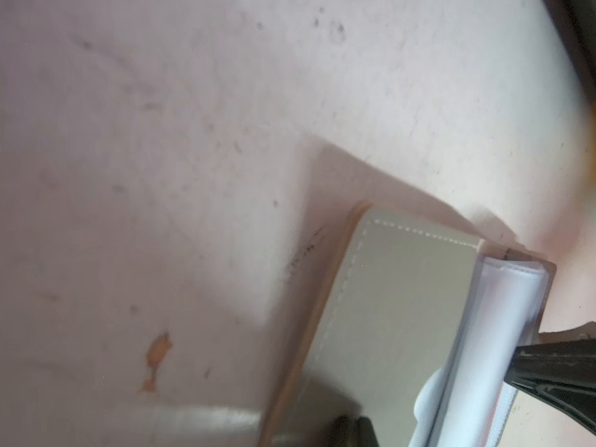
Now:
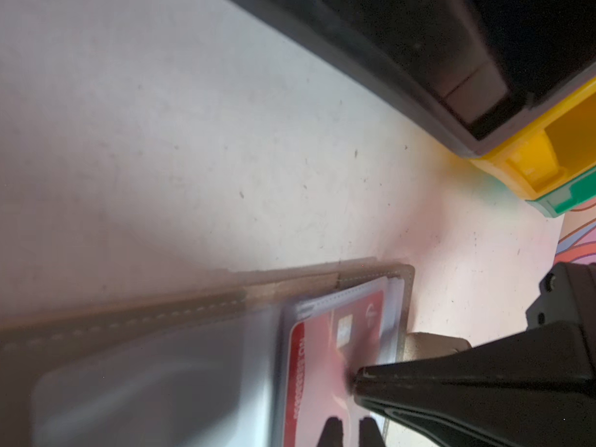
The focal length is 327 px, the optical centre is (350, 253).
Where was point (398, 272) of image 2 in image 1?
[556, 258]
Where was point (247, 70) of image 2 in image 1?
[535, 65]
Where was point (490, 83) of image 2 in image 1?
out of view
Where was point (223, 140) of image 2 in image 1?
[513, 110]
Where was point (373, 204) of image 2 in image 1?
[559, 189]
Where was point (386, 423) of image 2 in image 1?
[517, 399]
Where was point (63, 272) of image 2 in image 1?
[438, 173]
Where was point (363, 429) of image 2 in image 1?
on the gripper
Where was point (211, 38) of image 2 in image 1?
[527, 41]
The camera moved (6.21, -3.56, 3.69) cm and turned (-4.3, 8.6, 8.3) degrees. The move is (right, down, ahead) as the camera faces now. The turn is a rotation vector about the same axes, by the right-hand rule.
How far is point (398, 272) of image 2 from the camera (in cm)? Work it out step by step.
In image 1: (556, 258)
Lens distortion: small
Corrected for the turn = (556, 258) rotated by (4.3, -8.6, -8.3) degrees = (491, 210)
Parallax in x = 491 − 398 = 93 px
Pixels from centre = 491 − 350 = 141 px
Depth = (focal length × move right − pixels from centre × move ahead) ÷ parallax = (327 × 6.21 − 141 × 3.69) ÷ 93 = (2030.67 − 520.29) ÷ 93 = 1510.38 ÷ 93 = 16.2 cm
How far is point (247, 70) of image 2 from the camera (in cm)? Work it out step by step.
In image 1: (535, 65)
Lens distortion: small, but non-square pixels can throw off triangulation
Depth ≈ 8.0 cm
